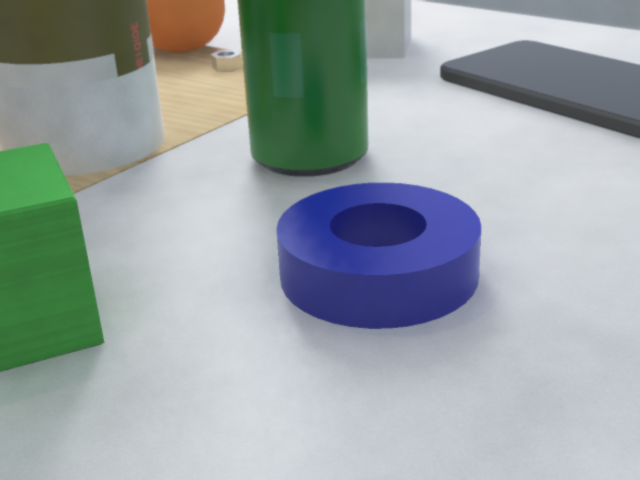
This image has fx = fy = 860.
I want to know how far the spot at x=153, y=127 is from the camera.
around 397 mm
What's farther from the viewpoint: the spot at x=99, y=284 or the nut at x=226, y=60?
the nut at x=226, y=60
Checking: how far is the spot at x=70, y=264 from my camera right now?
around 246 mm
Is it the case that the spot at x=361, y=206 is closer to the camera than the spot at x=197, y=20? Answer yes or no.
yes
